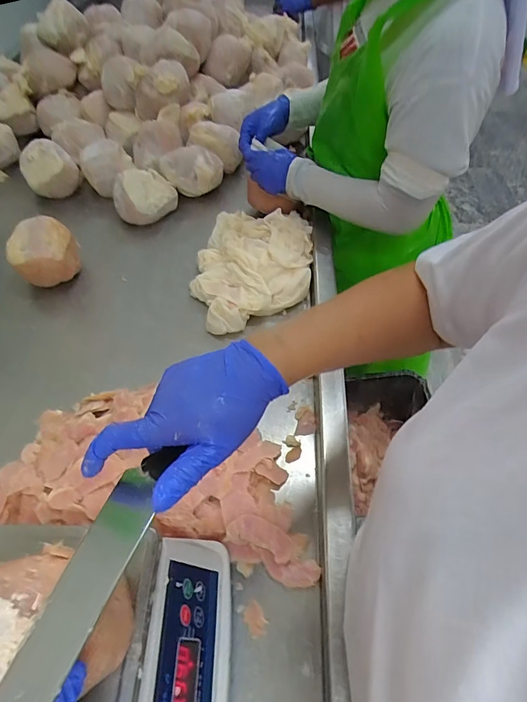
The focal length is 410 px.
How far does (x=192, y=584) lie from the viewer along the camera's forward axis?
0.413m

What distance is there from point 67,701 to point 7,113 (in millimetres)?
1370

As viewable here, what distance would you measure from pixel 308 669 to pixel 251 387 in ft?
1.086

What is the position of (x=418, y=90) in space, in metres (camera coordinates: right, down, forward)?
(0.210, -0.352, 0.561)

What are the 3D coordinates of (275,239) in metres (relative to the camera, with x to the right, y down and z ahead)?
(0.024, -0.214, 0.795)

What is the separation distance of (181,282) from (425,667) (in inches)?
27.98

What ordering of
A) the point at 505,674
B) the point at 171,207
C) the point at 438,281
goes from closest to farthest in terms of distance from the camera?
the point at 505,674, the point at 438,281, the point at 171,207

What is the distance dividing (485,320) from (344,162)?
1.974 feet

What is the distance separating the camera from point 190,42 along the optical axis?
1136mm

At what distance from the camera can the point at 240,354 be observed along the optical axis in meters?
0.333

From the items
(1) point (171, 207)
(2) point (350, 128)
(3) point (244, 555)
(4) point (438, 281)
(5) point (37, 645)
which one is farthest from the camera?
(1) point (171, 207)

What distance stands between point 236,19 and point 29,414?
1.350m

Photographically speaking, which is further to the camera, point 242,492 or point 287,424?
point 287,424

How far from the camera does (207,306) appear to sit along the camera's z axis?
29.58 inches

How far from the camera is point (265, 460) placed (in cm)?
55.9

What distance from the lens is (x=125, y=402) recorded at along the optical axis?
57.4 cm

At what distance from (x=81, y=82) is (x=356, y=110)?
88.9cm

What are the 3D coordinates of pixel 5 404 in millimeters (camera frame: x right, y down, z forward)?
(-406, 84, 654)

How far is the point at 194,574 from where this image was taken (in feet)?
1.382

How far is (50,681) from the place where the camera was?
224 millimetres

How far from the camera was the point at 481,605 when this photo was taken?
19.4 centimetres

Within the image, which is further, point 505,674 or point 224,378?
point 224,378

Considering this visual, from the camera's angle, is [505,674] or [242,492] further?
[242,492]
